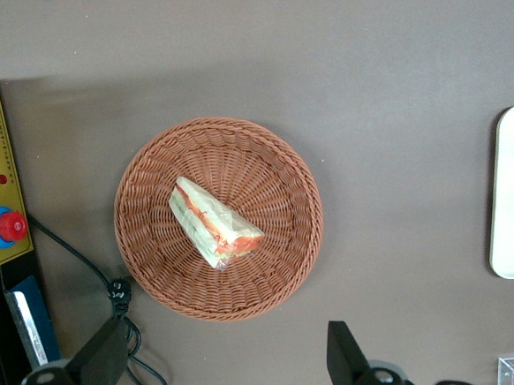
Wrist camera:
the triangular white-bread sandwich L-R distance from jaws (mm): left by 26
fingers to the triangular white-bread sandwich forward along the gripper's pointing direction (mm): 251
